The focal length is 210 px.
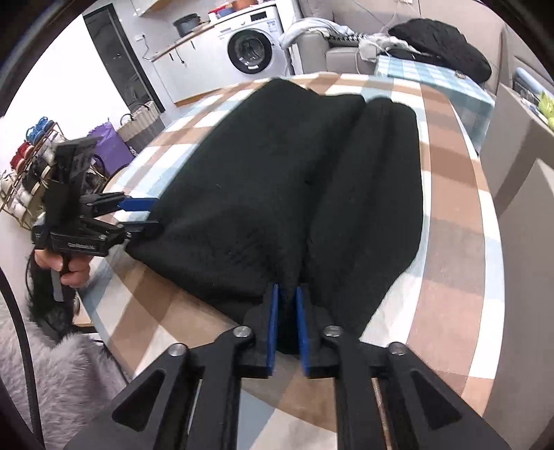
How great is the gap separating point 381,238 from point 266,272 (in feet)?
0.328

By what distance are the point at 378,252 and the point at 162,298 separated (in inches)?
8.84

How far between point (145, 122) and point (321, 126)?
5.225 ft

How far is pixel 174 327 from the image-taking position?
0.181 metres

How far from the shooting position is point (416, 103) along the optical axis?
29.5 cm

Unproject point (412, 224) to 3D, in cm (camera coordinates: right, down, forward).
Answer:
(11.6, -1.3, 17.0)

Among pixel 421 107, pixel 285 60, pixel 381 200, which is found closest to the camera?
pixel 381 200

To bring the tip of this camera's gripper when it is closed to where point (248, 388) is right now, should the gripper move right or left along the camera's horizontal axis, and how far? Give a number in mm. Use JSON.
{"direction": "left", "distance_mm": 31}

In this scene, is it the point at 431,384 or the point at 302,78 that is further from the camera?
the point at 302,78

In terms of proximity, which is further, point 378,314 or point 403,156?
point 403,156

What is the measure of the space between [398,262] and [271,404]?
6.07 inches

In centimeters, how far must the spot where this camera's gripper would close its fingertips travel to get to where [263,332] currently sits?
4.6

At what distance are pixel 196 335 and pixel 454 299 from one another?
0.231m

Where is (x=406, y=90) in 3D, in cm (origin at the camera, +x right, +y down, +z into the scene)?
(27.0, -33.4, 33.2)

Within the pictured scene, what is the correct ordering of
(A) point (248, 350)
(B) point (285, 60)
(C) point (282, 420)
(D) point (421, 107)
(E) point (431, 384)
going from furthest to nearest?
1. (B) point (285, 60)
2. (D) point (421, 107)
3. (C) point (282, 420)
4. (A) point (248, 350)
5. (E) point (431, 384)

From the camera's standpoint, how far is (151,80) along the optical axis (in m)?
1.879

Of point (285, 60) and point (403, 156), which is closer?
point (403, 156)

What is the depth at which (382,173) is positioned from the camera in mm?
199

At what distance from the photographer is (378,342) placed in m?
0.132

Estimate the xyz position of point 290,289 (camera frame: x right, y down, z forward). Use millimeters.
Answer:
(3, 34, 143)

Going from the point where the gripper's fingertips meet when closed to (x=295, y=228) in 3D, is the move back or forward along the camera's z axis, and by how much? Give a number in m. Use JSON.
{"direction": "forward", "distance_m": 0.039}

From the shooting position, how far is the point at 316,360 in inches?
2.75

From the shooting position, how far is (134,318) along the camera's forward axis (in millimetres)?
197

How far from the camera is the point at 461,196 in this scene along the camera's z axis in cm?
17.6

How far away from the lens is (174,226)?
8.26 inches

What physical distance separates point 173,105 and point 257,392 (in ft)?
11.448

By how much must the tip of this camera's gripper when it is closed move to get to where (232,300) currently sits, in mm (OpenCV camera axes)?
(-45, 15, 40)
